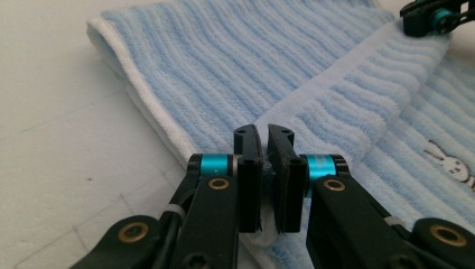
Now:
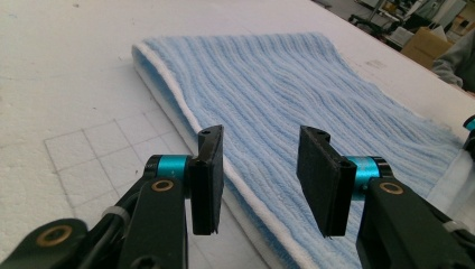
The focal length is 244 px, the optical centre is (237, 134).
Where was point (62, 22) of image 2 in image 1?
[31, 28]
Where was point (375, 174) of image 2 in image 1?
on the gripper
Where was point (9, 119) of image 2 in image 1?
out of view
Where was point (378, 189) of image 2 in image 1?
on the gripper
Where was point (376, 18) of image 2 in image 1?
out of view
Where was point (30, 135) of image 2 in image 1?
out of view
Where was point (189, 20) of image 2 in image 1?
out of view
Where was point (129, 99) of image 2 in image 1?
[138, 149]
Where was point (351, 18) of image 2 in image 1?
out of view
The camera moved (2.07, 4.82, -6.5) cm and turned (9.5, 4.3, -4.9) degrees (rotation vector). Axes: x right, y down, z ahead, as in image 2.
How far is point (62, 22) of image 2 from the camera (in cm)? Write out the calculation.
Same point in image 1: (31, 28)
Lens distortion: small
Without the rotation = (31, 28) rotated by (-9.5, -4.3, 4.9) degrees = (21, 50)
Disparity in x = 21 - 62 = -41 px
Pixels from centre = 21 - 237 = -216 px
Depth = (focal length × move right - pixels from centre × move ahead) / disparity = (244 × 2.07 - (-216) × (-6.5)) / (-41) = (505.08 - 1404) / (-41) = -898.92 / (-41) = 21.9 cm
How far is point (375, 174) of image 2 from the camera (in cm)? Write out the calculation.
Same point in image 1: it moves with the camera, so can't triangulate
Depth by eye ≈ 7.7 cm
